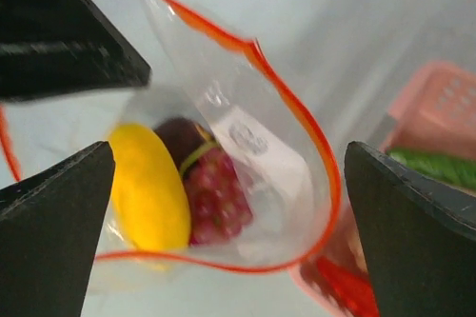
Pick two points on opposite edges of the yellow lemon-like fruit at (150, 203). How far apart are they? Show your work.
Actual span ~ 9.3 cm
Edges: (126, 124), (164, 250)
Span in pixels = sqrt((164 - 126)**2 + (250 - 124)**2) = 132 px
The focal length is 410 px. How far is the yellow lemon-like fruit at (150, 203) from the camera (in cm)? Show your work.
Depth = focal length * actual span / span in pixels = 410 * 9.3 / 132 = 28.9 cm
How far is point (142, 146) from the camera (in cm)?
29.2
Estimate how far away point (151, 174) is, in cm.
28.5
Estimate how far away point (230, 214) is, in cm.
31.4
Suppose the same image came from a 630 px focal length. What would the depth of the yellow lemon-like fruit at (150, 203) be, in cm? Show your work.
Depth = focal length * actual span / span in pixels = 630 * 9.3 / 132 = 44.4 cm
